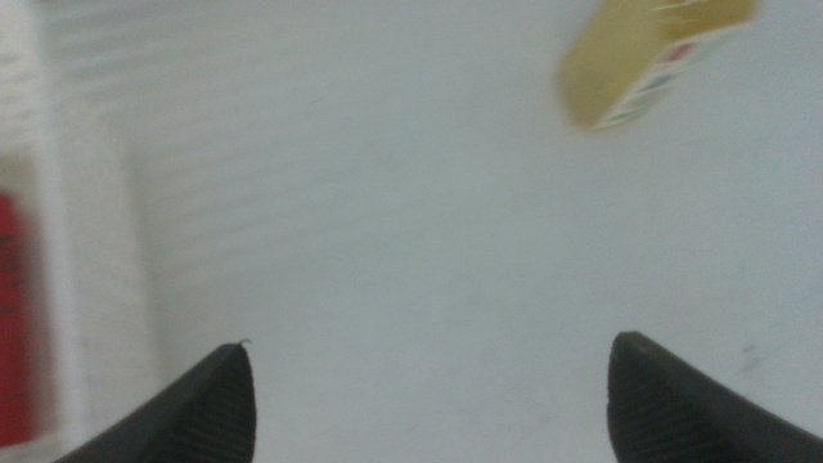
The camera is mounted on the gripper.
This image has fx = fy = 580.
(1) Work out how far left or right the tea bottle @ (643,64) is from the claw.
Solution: 13 cm to the right
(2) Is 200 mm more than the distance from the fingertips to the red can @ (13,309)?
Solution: No
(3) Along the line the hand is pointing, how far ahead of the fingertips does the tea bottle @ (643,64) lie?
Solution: 24 cm
